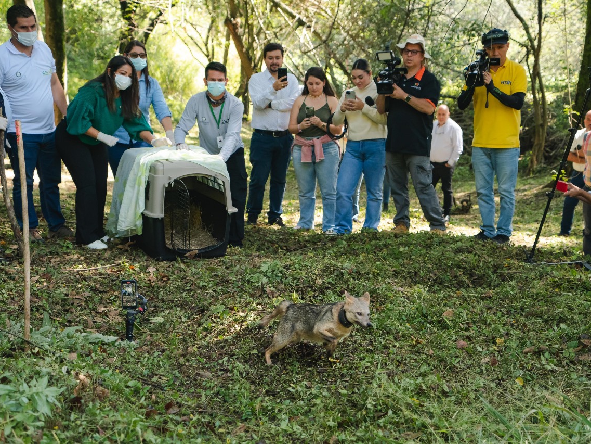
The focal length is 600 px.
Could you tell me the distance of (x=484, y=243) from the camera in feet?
21.6

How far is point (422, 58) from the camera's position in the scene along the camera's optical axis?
23.5 ft

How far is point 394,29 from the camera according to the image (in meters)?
13.2

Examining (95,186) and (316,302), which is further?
(95,186)

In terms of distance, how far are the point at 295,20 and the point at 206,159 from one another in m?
7.93

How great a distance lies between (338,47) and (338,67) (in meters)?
0.93

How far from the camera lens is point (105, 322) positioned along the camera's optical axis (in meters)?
4.64

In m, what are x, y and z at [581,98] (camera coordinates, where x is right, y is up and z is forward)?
(4.76, 2.05, 9.94)

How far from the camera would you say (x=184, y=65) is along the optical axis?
2468cm

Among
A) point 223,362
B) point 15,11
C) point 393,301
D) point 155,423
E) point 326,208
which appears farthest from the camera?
point 326,208

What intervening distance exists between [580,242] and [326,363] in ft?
17.7

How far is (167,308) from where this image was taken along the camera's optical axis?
4964mm

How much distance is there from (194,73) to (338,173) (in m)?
18.1

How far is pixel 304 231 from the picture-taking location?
7.60m

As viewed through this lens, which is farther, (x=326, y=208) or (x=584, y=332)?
(x=326, y=208)

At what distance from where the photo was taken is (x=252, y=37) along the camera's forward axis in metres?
14.4

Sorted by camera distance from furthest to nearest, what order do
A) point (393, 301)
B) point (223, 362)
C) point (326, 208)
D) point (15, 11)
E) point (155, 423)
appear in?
point (326, 208), point (15, 11), point (393, 301), point (223, 362), point (155, 423)

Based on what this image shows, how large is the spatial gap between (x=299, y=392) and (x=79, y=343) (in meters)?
1.50

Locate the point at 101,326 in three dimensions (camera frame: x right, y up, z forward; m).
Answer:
(-1.45, -0.78, 4.56)

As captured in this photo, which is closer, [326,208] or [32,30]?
[32,30]

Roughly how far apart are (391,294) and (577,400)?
1818 millimetres

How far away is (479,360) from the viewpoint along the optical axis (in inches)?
163

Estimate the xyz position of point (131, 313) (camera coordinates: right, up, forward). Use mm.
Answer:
(-1151, -643, 4279)
